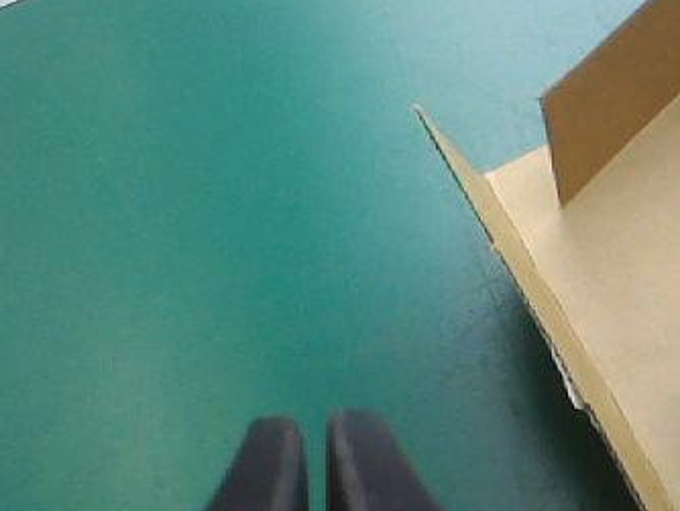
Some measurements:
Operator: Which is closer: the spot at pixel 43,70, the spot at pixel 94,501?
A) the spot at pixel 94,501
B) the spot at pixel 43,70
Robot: A
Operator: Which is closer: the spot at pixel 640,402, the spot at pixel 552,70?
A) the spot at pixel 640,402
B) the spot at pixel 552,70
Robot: A
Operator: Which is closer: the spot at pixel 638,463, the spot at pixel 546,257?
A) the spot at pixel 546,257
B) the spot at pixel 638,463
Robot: B
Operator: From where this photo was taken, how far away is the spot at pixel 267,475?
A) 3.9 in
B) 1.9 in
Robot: A
